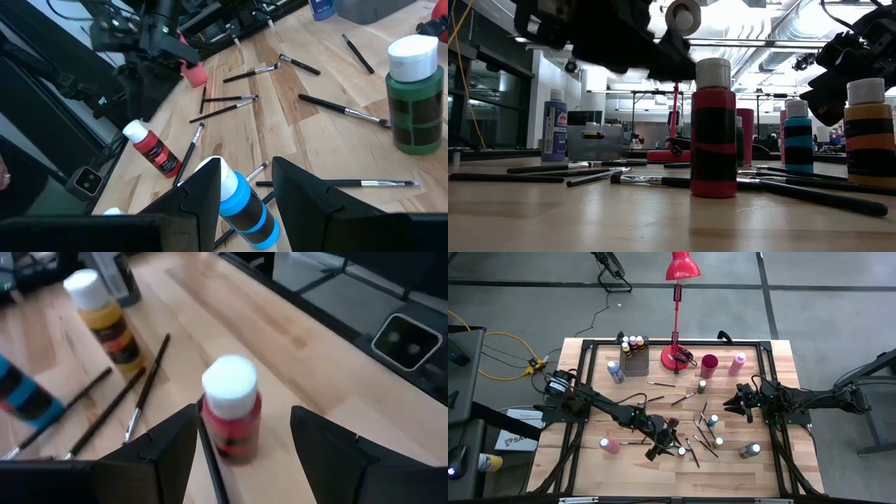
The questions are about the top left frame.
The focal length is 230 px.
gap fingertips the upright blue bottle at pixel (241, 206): 74 millimeters
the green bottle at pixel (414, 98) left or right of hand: right
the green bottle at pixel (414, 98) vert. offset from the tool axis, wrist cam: up by 17 millimeters
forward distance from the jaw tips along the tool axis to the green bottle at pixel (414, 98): 65 millimeters
